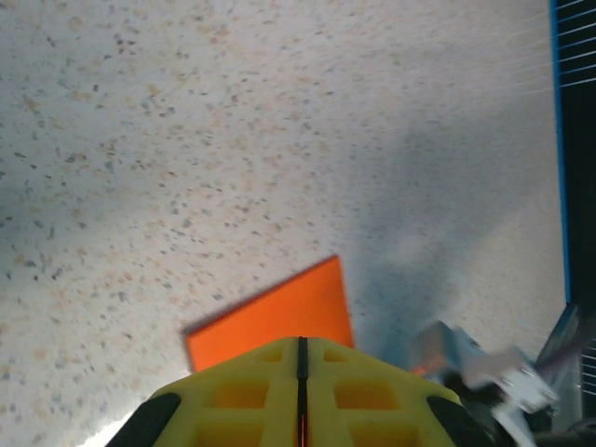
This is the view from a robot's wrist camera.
### How far do you reckon the paper at x=279, y=315 is from the spot at x=531, y=74?
451 mm

### How far do you reckon the spot at x=409, y=377 is from the spot at x=456, y=194?
273 mm

### How far do you reckon the spot at x=195, y=144 is from the spot at x=182, y=155?
8 mm

### How far do you reckon the spot at x=287, y=371 is from the spot at x=220, y=125?
117 mm

### Let me know how far beyond the spot at x=182, y=155 the paper at x=279, y=315 sits along the viewing direction.
36 mm

